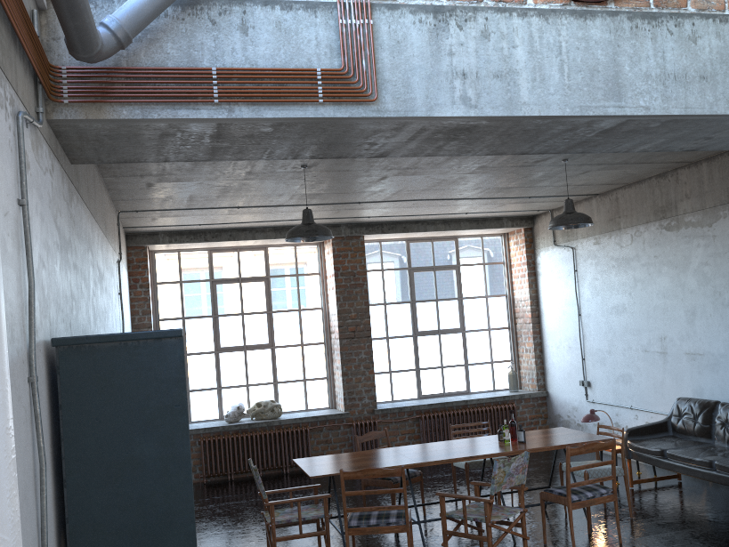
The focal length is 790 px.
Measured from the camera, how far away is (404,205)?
11.4m

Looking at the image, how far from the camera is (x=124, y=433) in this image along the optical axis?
3.56 meters

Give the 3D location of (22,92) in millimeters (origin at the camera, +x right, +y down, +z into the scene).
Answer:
(-1464, -774, 3421)

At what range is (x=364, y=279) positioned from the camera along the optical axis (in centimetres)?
1305

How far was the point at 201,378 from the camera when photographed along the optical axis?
13066mm

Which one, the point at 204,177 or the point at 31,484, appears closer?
the point at 31,484

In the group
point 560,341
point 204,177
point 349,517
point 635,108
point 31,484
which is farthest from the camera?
point 560,341

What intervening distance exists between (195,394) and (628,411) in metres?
6.81

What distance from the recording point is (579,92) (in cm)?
485

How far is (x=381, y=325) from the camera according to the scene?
13.9 meters

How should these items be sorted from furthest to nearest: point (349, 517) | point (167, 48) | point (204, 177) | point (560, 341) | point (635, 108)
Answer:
point (560, 341), point (204, 177), point (349, 517), point (635, 108), point (167, 48)

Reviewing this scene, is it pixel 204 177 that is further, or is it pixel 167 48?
pixel 204 177

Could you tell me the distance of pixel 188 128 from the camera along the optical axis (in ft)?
14.7

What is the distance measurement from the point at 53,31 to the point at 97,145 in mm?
756

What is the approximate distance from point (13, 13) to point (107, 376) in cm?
155

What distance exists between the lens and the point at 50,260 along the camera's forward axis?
391cm

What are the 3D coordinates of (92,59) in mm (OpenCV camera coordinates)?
(-1313, -1034, 3848)

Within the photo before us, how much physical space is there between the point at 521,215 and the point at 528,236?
1.42ft

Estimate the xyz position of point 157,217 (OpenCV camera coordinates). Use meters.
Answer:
(-2.80, -0.76, 10.76)

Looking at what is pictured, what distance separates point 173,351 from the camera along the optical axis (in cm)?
364

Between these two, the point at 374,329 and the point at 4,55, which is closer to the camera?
the point at 4,55

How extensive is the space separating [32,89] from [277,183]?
5.26 m

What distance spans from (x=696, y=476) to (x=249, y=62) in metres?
6.58
